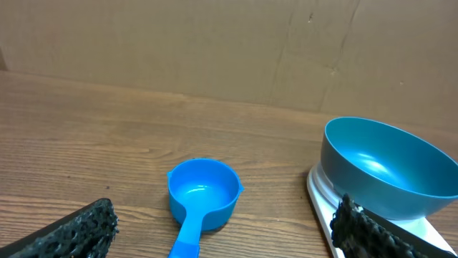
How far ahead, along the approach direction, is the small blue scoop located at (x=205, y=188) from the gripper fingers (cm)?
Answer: Approximately 17.9 centimetres.
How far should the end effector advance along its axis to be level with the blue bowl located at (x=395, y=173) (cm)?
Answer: 21.9 centimetres more.
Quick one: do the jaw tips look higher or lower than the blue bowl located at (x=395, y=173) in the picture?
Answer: In the picture, the jaw tips appear lower than the blue bowl located at (x=395, y=173).
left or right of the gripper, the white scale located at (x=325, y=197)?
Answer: I'm going with right.
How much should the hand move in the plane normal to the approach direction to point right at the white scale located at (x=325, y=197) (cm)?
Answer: The in-plane displacement from the gripper axis to the white scale located at (x=325, y=197) amounts to 13.1 centimetres to the right and 15.0 centimetres down.
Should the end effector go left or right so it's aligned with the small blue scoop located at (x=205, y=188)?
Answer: It's left for the small blue scoop located at (x=205, y=188).
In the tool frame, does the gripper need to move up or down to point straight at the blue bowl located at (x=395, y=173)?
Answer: In the gripper's own frame, pointing straight at the blue bowl located at (x=395, y=173) requires the gripper to move down.
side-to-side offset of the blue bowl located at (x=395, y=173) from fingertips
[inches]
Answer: Maybe 10.0 inches to the right.
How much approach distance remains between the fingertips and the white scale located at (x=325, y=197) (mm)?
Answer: That'd be 173 millimetres.
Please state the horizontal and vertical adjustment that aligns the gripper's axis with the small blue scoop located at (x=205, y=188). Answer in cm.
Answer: The sideways and vertical offset from the gripper's axis to the small blue scoop located at (x=205, y=188) is 3.3 centimetres to the left and 14.0 centimetres down.
